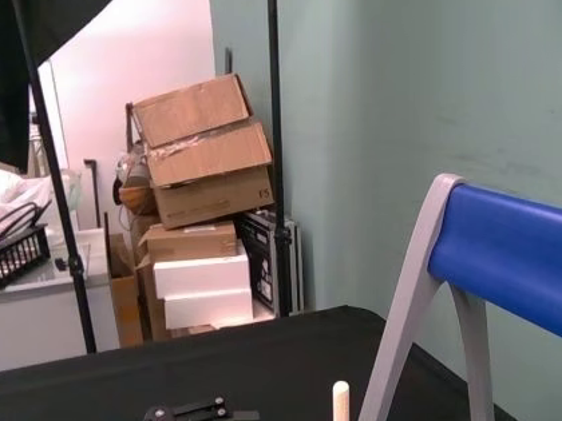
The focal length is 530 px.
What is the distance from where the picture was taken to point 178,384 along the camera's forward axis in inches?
24.49

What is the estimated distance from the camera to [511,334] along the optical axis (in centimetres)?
89.1

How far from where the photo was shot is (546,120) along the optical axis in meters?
0.784

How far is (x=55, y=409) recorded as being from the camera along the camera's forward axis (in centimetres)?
58.6

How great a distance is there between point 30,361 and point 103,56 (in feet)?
5.439

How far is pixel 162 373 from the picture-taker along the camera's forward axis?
2.123ft

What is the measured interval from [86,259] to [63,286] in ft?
0.449

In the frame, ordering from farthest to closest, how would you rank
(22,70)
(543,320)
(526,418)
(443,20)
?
(22,70) → (443,20) → (526,418) → (543,320)

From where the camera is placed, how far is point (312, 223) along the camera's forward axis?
66.37 inches

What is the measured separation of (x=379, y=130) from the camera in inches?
48.85

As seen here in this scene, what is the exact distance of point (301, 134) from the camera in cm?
167.8

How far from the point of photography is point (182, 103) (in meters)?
1.744

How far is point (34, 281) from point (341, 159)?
810mm

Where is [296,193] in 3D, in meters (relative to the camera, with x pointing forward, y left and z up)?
(1.778, -0.054, 0.056)

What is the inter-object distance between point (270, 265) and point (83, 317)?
70.7 centimetres

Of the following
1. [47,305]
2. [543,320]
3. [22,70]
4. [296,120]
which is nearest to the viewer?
[543,320]

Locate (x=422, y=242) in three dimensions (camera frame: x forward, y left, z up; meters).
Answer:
(0.390, -0.106, -0.024)

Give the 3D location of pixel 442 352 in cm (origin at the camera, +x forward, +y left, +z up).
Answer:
(111.8, -35.4, -31.1)

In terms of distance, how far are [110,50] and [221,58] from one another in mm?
495

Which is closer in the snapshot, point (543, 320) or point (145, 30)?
point (543, 320)

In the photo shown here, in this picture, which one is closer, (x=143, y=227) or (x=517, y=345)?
(x=517, y=345)

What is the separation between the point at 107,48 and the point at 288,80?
112.3 cm

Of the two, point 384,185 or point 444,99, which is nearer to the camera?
point 444,99
